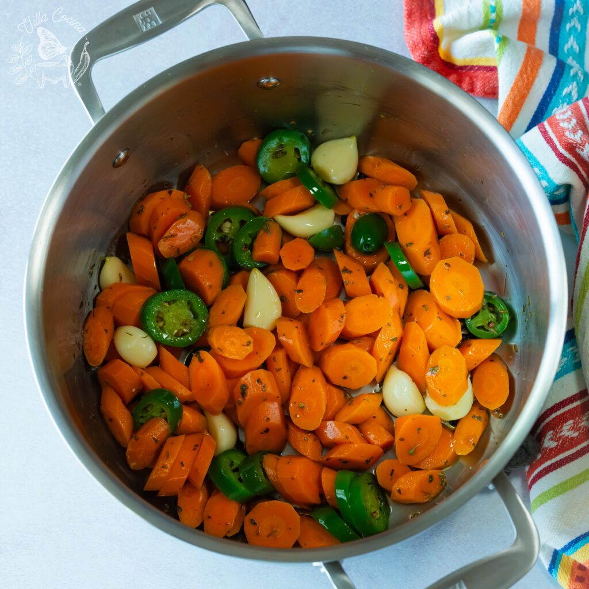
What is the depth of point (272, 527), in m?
0.50
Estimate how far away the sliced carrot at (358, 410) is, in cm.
52.6
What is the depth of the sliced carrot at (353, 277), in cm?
54.6
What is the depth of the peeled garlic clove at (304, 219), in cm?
55.7
